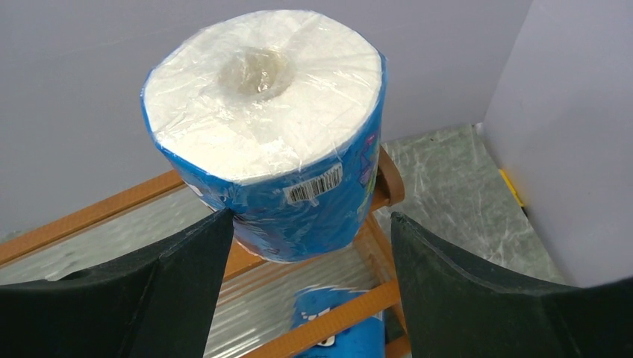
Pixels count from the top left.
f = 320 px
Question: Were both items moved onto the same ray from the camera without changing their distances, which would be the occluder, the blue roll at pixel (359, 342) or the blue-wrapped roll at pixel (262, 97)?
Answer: the blue-wrapped roll

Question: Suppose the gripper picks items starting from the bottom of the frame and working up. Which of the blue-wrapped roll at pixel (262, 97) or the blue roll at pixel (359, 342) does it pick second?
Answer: the blue-wrapped roll

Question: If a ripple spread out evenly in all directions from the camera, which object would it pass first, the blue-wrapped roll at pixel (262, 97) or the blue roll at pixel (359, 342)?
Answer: the blue-wrapped roll

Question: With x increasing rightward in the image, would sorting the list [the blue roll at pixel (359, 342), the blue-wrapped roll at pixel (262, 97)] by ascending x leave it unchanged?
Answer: no

